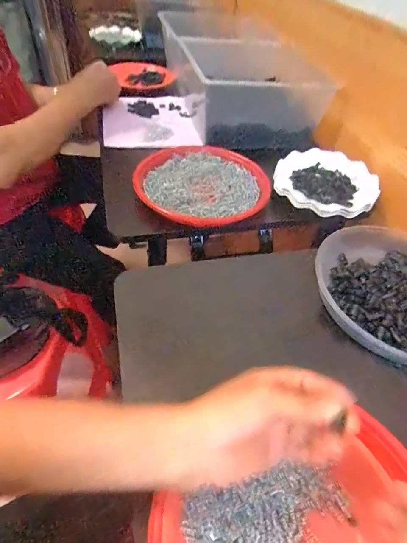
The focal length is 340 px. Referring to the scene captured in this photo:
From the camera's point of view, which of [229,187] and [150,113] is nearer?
[229,187]

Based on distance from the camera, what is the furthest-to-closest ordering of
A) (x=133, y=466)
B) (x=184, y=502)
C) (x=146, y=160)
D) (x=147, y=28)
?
(x=147, y=28) → (x=146, y=160) → (x=184, y=502) → (x=133, y=466)

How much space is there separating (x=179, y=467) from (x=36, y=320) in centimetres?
58.2

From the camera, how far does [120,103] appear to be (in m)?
0.870

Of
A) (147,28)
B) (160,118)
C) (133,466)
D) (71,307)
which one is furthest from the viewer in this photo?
(147,28)

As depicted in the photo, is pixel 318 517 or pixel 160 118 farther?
pixel 160 118

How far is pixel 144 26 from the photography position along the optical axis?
3.977 ft

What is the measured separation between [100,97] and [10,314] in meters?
0.503

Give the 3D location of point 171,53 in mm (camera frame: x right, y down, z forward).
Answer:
(-99, -663, 1028)

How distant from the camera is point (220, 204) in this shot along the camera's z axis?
0.596 metres

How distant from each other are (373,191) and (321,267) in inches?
9.40

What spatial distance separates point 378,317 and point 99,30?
1517mm

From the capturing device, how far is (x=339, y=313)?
17.30 inches

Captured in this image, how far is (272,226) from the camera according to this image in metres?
0.585

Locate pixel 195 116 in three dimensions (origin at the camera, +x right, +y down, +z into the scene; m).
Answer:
(-0.021, -0.398, 0.869)

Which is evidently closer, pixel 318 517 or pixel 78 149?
pixel 318 517

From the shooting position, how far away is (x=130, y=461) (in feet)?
0.777

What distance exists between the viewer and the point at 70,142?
0.684 metres

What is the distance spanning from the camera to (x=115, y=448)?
24.0 cm

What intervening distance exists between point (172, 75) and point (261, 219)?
0.677m

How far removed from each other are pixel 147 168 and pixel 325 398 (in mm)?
516

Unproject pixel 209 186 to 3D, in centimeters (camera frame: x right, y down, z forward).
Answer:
(1.1, -15.9, 63.3)

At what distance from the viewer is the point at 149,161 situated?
637 mm
